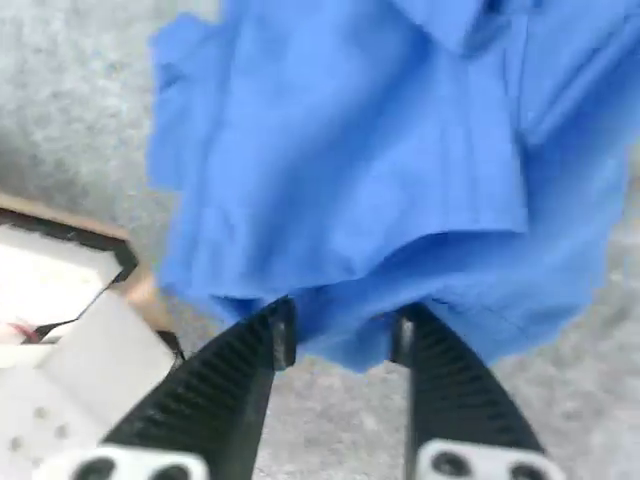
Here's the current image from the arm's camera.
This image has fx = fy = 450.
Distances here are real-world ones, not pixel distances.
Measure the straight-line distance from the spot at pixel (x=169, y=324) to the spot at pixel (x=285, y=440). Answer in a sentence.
As the crow flies, the spot at pixel (x=169, y=324) to the spot at pixel (x=285, y=440) is 3.7 in.

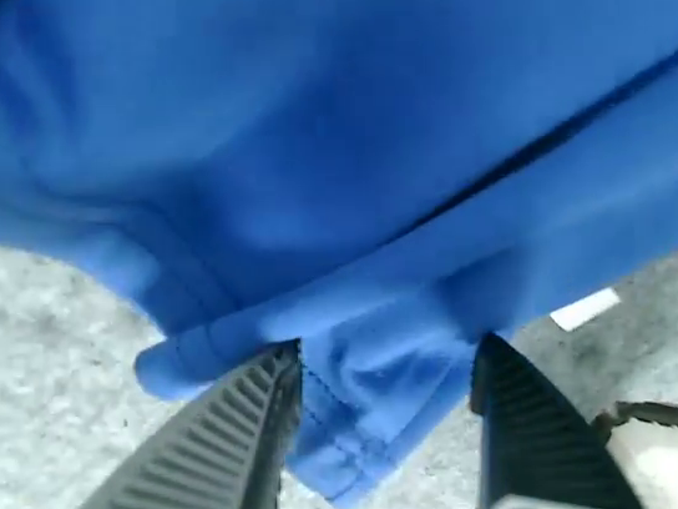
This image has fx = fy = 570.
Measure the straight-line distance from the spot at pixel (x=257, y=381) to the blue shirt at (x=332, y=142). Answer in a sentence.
As the crow flies, the spot at pixel (x=257, y=381) to the blue shirt at (x=332, y=142) is 1.9 in.

